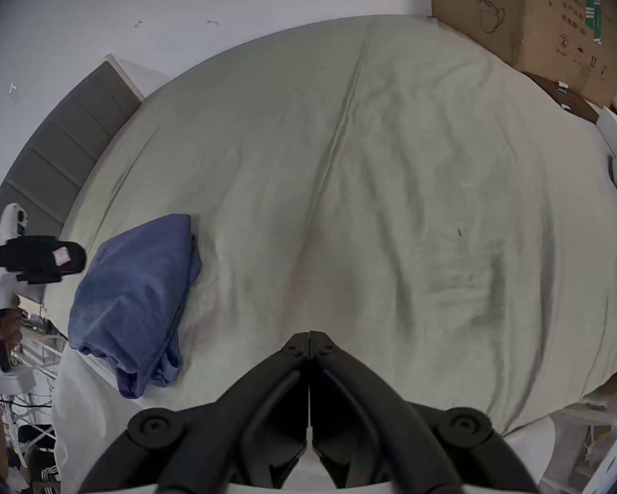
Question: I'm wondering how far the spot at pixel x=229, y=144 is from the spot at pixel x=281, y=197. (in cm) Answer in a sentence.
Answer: The spot at pixel x=281, y=197 and the spot at pixel x=229, y=144 are 15.3 cm apart.

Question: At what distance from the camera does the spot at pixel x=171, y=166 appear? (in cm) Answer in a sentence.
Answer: From where the picture was taken, the spot at pixel x=171, y=166 is about 32.3 cm away.

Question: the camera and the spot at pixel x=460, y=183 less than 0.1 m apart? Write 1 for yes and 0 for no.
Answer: 0

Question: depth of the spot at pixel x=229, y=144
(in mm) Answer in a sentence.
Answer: From the lens, the spot at pixel x=229, y=144 is about 294 mm away.

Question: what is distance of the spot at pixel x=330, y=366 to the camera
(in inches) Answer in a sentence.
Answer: Measured from the camera, the spot at pixel x=330, y=366 is 3.0 in away.

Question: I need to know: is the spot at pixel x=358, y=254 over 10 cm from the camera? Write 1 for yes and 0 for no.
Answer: 1

